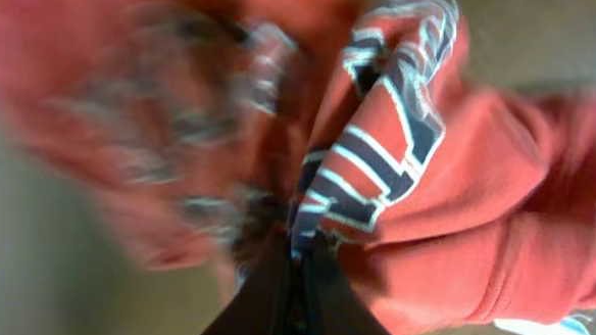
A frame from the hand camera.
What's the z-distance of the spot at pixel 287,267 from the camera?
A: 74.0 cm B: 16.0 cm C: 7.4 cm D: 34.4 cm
C
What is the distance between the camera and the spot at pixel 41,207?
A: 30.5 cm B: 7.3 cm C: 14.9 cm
A
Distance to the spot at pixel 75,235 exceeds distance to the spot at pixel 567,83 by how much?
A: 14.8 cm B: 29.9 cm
A
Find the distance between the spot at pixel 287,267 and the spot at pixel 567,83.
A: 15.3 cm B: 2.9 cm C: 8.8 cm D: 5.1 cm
A
